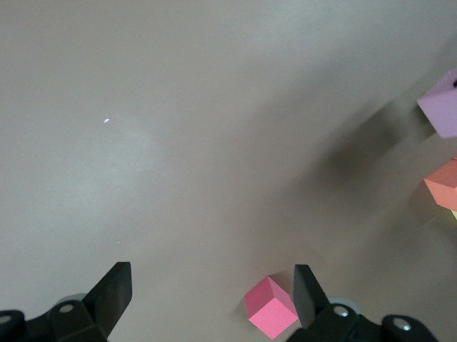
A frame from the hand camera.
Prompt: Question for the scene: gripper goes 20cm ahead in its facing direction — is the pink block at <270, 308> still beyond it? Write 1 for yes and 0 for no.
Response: 1

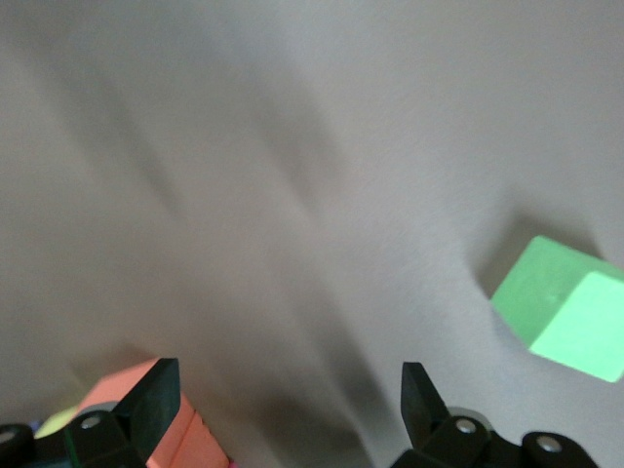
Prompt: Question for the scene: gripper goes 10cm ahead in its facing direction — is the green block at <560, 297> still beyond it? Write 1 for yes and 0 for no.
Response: 0

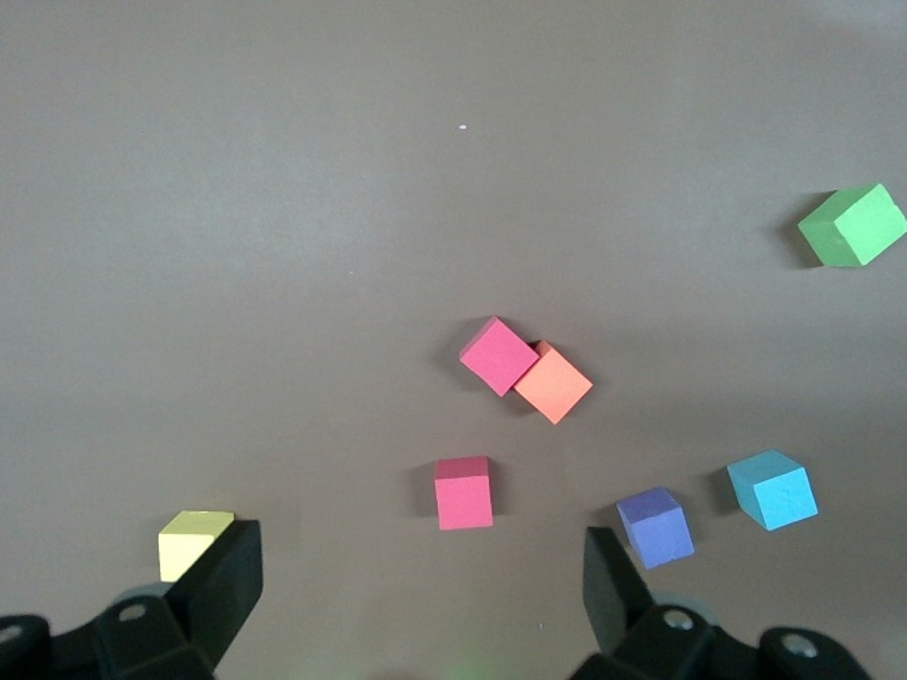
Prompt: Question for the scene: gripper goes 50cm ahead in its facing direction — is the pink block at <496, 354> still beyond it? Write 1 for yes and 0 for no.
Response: 0

